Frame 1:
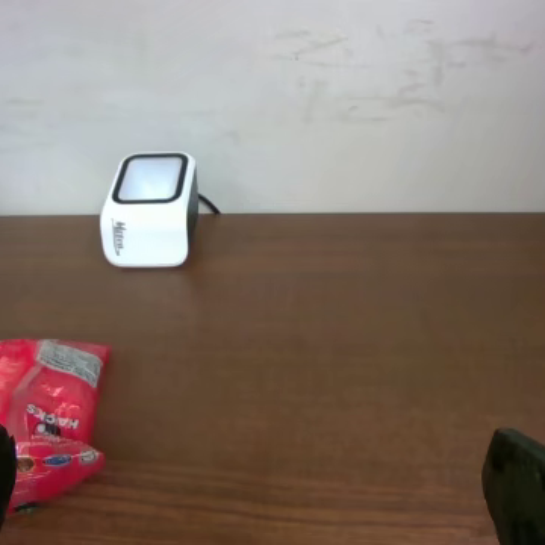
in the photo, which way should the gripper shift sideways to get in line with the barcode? Left
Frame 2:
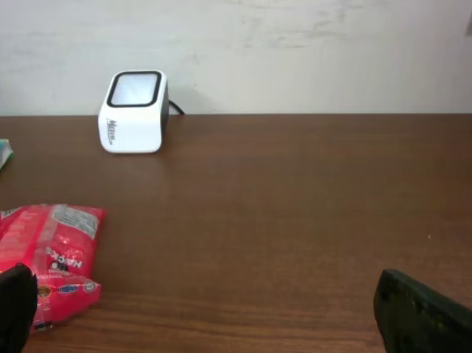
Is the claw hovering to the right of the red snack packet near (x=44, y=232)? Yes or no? Yes
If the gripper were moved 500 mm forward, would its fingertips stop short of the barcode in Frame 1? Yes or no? No
